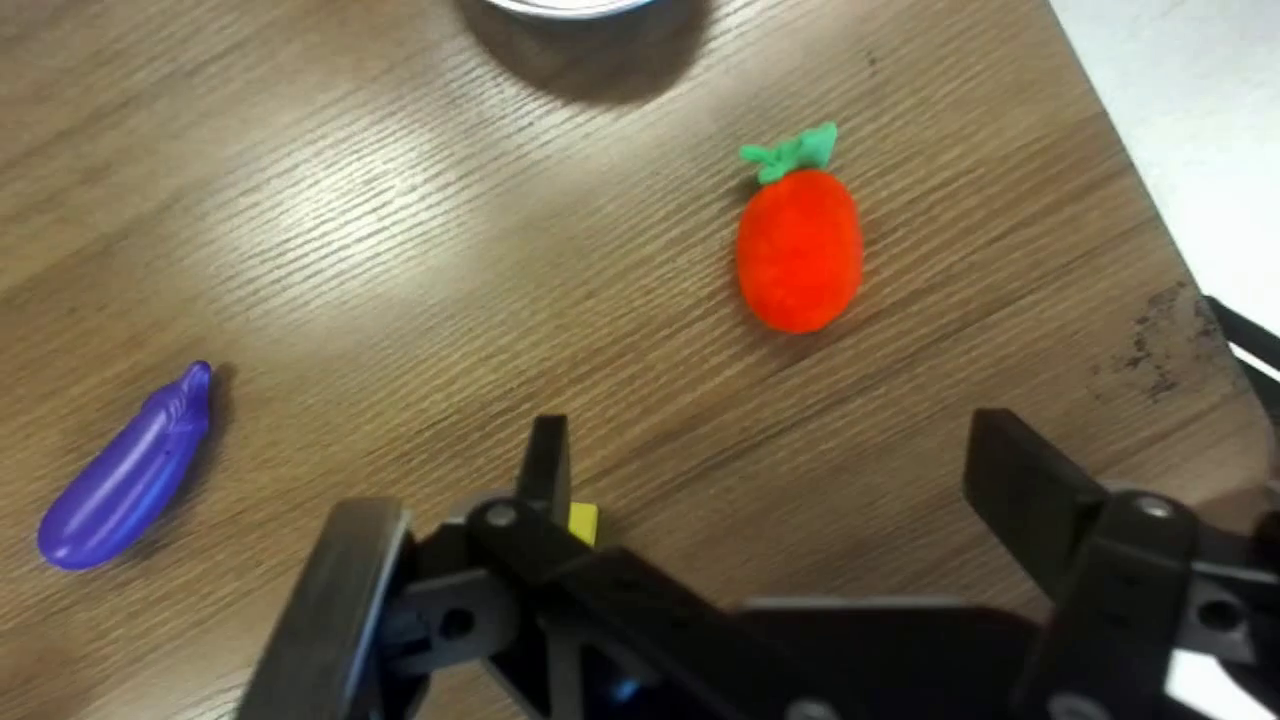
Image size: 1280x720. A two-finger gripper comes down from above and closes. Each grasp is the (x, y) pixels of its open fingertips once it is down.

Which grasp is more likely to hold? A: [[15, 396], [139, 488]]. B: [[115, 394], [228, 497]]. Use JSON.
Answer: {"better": "B", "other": "finger_hits_object"}

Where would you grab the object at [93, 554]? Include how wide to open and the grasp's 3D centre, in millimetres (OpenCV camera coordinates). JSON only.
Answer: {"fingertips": [[110, 418], [212, 502]], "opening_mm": 50, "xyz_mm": [-188, 38, 286]}

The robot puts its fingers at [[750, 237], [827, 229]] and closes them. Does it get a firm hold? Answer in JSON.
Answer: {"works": false, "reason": "too_narrow"}

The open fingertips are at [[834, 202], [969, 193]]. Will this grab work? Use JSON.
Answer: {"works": false, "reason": "finger_hits_object"}

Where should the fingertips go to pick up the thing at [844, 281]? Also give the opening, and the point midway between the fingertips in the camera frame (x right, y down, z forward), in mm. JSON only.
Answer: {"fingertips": [[704, 238], [873, 228]], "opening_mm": 63, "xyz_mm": [54, -49, 275]}

